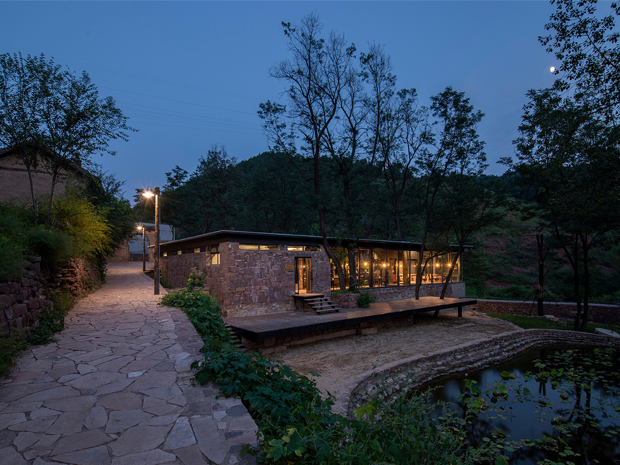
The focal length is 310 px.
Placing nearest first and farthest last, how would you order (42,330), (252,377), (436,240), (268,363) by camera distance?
(252,377) < (268,363) < (42,330) < (436,240)

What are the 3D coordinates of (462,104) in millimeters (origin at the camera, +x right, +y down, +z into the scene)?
(7634, -6388, 15006)

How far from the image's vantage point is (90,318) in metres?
7.15

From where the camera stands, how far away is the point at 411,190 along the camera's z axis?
19755mm

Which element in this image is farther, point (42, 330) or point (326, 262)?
point (326, 262)

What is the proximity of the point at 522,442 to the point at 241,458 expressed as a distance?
5.64m

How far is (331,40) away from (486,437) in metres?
15.7

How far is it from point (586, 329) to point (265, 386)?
15410mm

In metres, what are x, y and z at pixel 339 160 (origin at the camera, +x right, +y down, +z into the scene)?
(1.56, -3.76, 15.95)

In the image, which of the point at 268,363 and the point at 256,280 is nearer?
the point at 268,363

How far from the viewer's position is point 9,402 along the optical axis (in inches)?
125

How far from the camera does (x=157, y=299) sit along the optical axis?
10094 mm

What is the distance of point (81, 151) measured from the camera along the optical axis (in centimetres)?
888

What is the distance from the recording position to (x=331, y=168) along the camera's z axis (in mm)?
17071

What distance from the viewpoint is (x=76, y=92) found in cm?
851

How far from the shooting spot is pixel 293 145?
1526cm

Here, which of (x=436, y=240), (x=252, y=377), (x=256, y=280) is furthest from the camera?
(x=436, y=240)

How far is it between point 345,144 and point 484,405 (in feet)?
42.3

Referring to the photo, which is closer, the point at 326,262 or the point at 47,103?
the point at 47,103

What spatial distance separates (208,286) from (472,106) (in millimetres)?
14834

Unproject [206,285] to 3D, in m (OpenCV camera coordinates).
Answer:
(-3.96, 2.04, 12.00)

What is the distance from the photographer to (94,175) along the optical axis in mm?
11905

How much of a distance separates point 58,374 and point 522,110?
1744cm
